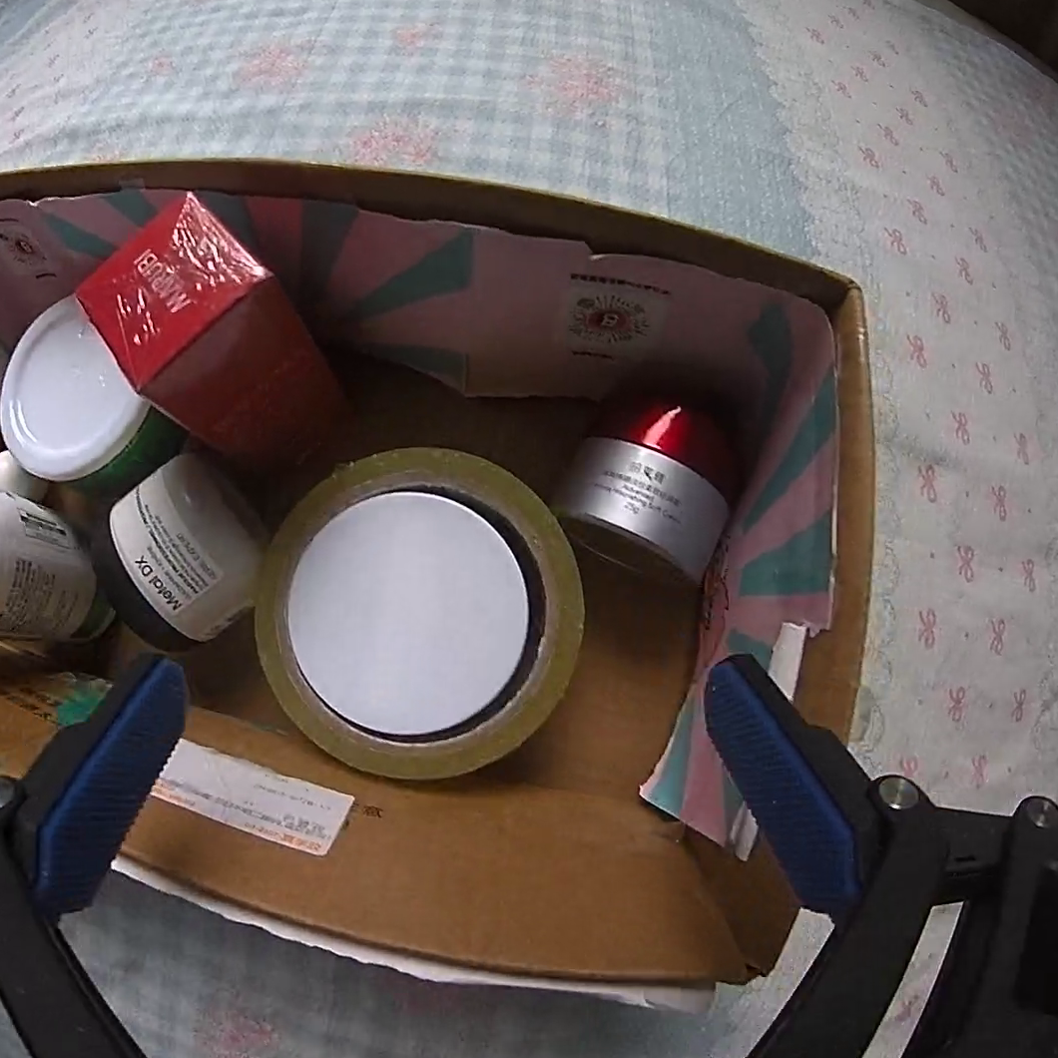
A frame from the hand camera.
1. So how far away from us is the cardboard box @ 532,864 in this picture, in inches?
The cardboard box @ 532,864 sits about 5.1 inches away.
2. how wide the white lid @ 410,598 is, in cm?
Close to 6.8 centimeters.
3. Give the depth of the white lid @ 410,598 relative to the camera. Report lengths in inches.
Roughly 6.5 inches from the viewpoint.
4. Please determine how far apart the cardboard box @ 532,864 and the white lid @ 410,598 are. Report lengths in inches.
About 3.1 inches apart.
